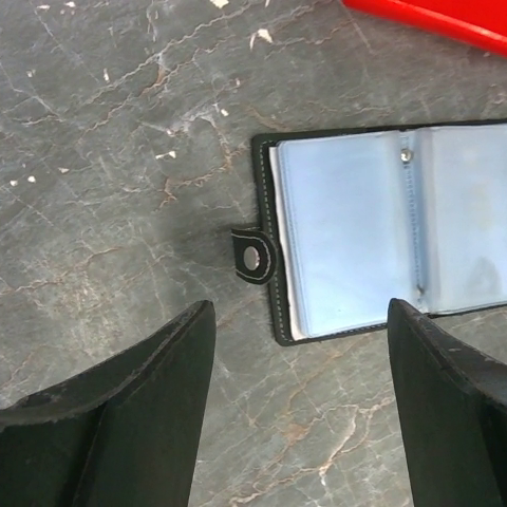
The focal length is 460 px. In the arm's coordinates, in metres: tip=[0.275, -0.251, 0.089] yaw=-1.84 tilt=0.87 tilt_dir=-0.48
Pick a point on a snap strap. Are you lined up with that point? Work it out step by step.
Snap strap: at (252, 254)
Going straight down, the gripper lands at: (264, 287)
Offset right in the picture ~ -0.011 m
Offset up in the picture ~ 0.018 m
Picture right, in the arm's axes = (cos(yaw), sin(yaw)) = (cos(-1.84), sin(-1.84)) = (-0.266, -0.964)
Picture up, in the arm's axes = (-sin(yaw), cos(yaw)) = (0.964, -0.266)
Move = offset right * picture right + offset up * picture up = -0.011 * (-0.266, -0.964) + 0.018 * (0.964, -0.266) = (0.020, 0.006) m
Target = tip + move = (0.275, -0.251) + (0.020, 0.006) = (0.295, -0.245) m
Distance to move = sqrt(0.020**2 + 0.006**2) = 0.021 m
Lined up (within 0.02 m)? 0.021 >= 0.02, so no
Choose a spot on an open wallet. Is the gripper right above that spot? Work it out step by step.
Open wallet: at (400, 227)
Going straight down, the gripper lands at: (264, 287)
Offset right in the picture ~ 0.068 m
Offset up in the picture ~ 0.029 m
Picture right, in the arm's axes = (cos(yaw), sin(yaw)) = (cos(-1.84), sin(-1.84)) = (-0.266, -0.964)
Picture up, in the arm's axes = (-sin(yaw), cos(yaw)) = (0.964, -0.266)
Move = offset right * picture right + offset up * picture up = 0.068 * (-0.266, -0.964) + 0.029 * (0.964, -0.266) = (0.010, -0.073) m
Target = tip + move = (0.275, -0.251) + (0.010, -0.073) = (0.285, -0.324) m
Distance to move = sqrt(0.010**2 + (-0.073)**2) = 0.074 m
Lined up (within 0.02 m)? 0.074 >= 0.02, so no
